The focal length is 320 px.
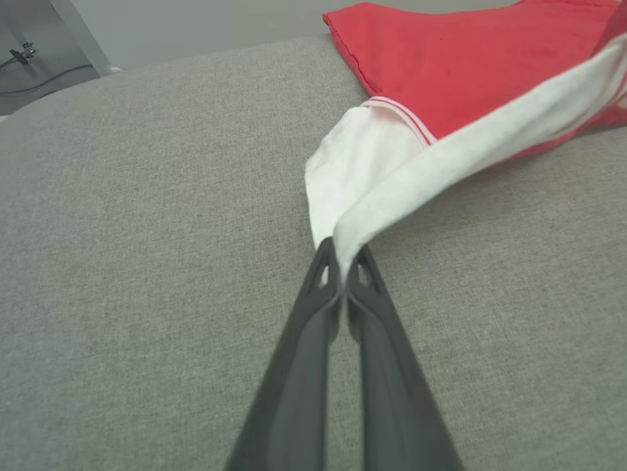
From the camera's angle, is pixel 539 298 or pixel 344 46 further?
pixel 344 46

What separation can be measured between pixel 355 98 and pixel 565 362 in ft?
0.67

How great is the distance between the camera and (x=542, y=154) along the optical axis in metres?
0.19

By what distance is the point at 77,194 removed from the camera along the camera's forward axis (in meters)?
0.22

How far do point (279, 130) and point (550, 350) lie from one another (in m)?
0.20

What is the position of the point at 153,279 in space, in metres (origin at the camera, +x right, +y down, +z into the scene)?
(-0.085, 0.023, 0.175)

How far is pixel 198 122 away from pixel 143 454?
204 millimetres

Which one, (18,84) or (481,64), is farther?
(18,84)

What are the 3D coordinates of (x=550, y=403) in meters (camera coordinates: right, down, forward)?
(0.100, 0.071, 0.128)

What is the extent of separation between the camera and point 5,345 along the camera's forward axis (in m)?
0.17

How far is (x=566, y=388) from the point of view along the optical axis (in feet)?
0.42

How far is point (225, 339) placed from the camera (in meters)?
0.15

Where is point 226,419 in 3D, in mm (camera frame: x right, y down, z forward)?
(-37, 78, 138)

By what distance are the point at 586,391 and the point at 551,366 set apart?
16 millimetres

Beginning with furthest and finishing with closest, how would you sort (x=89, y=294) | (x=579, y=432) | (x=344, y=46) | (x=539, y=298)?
(x=344, y=46)
(x=89, y=294)
(x=539, y=298)
(x=579, y=432)

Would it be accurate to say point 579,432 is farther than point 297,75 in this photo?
No

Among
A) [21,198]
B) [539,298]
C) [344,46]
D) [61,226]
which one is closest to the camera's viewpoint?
[539,298]

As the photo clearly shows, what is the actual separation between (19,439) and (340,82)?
282mm

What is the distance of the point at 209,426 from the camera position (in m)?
0.14

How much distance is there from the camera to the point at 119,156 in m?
0.23

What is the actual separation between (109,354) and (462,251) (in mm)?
183

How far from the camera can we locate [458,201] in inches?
6.97

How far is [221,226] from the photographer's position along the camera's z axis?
0.19 meters
